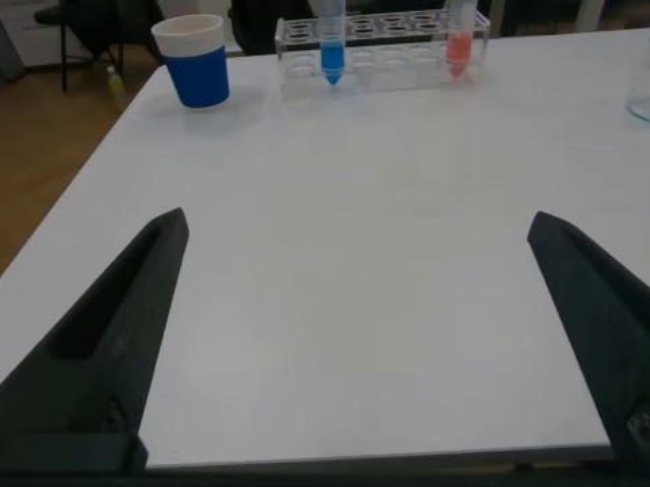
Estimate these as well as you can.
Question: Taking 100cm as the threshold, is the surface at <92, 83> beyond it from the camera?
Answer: Yes.

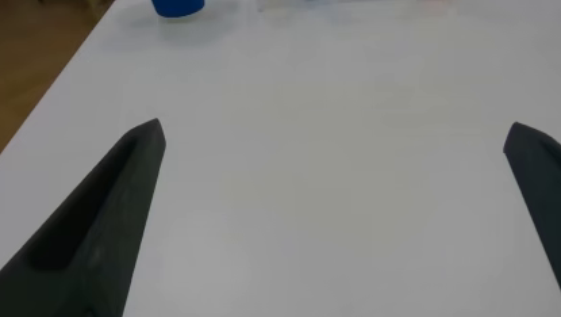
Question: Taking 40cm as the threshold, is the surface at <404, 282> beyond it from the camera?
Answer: No.

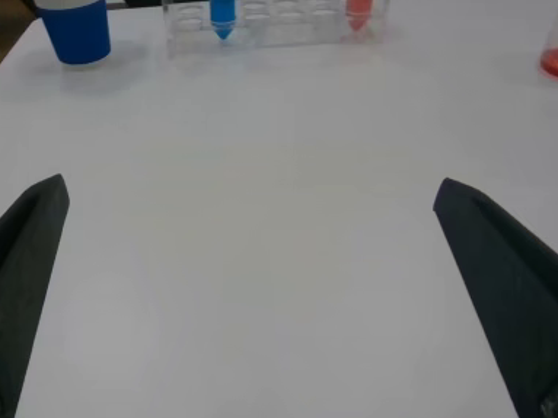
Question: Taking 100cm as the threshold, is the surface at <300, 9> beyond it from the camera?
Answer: No.

